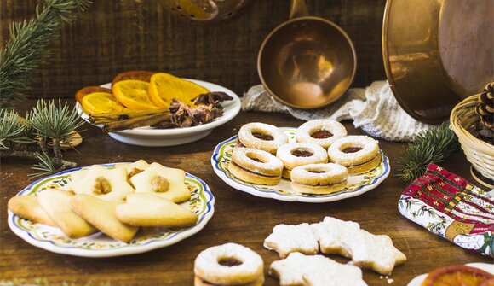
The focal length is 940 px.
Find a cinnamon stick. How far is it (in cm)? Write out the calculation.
Pixel: (123, 115)
Edge pixels: (89, 119), (167, 110)
Size in pixels = sqrt((167 - 89)^2 + (119 - 110)^2) = 79 px
Real size: about 8.6 cm
Distance from the camera = focal length * real size / size in pixels = 940 * 8.6 / 79 = 102.3 cm
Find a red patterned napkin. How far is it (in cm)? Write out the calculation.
Pixel: (450, 209)
Edge pixels: (410, 184), (493, 236)
Size in pixels = sqrt((493 - 410)^2 + (236 - 184)^2) = 98 px
Real size: about 9.6 cm
Distance from the camera = focal length * real size / size in pixels = 940 * 9.6 / 98 = 92.1 cm
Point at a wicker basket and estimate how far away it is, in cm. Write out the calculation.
Pixel: (468, 140)
Edge pixels: (460, 102), (491, 187)
Size in pixels = sqrt((491 - 460)^2 + (187 - 102)^2) = 90 px
Real size: about 9.3 cm
Distance from the camera = focal length * real size / size in pixels = 940 * 9.3 / 90 = 97.1 cm
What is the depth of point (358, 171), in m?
0.976
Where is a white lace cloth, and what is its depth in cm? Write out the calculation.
Pixel: (349, 107)
Edge pixels: (242, 98), (429, 125)
Size in pixels = sqrt((429 - 242)^2 + (125 - 98)^2) = 189 px
Real size: about 23.2 cm
Distance from the camera = focal length * real size / size in pixels = 940 * 23.2 / 189 = 115.4 cm
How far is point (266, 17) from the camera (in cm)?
123.0
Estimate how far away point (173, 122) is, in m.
1.059
